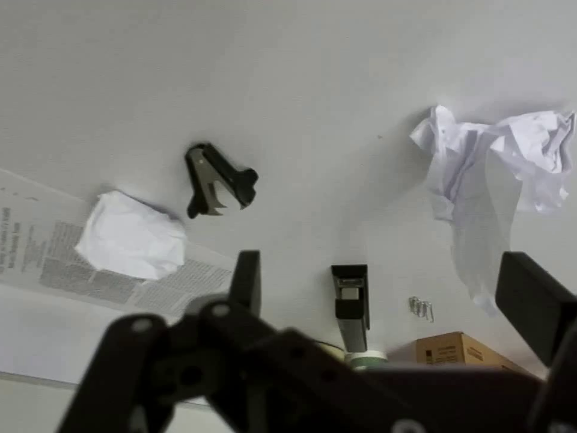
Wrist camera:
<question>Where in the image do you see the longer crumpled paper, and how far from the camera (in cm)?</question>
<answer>(472,181), 25.9 centimetres</answer>
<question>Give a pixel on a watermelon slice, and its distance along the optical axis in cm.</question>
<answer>Not visible</answer>
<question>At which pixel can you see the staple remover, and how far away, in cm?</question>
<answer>(204,171), 30.7 centimetres</answer>
